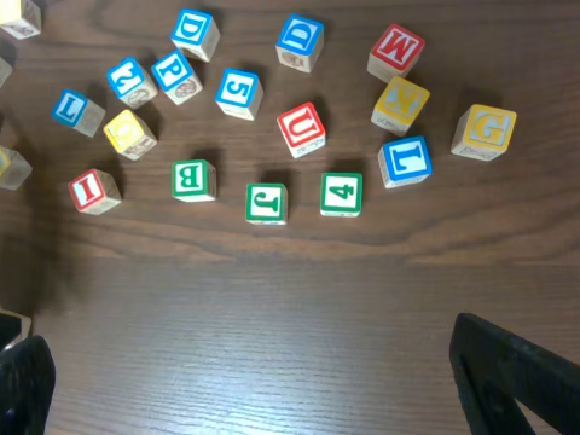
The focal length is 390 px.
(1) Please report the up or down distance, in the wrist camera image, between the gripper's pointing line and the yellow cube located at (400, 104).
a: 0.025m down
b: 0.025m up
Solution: b
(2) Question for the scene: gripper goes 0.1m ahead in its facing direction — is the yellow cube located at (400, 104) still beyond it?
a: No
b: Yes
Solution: b
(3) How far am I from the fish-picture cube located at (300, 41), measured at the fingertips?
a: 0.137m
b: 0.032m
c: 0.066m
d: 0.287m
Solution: d
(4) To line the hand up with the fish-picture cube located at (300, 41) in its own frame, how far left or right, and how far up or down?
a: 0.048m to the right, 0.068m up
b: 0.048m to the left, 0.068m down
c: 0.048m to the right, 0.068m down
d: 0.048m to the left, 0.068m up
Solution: a
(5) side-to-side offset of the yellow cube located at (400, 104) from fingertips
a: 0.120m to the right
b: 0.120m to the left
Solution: a
